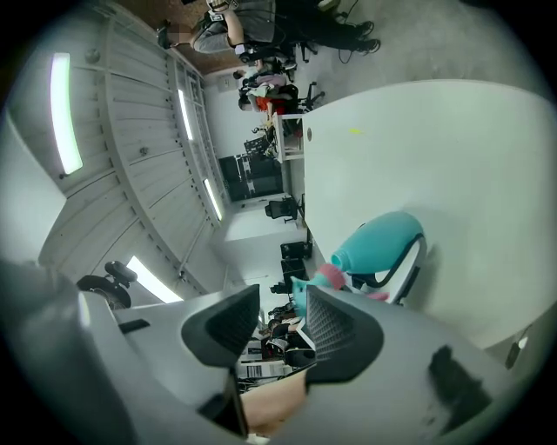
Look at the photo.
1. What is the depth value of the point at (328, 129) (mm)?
around 342mm
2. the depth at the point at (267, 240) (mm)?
around 3721mm
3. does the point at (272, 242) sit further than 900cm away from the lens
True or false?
false
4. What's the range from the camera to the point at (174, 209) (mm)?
around 2346mm
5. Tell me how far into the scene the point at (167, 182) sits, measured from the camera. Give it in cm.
around 217.4cm
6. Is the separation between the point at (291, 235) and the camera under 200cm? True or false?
false
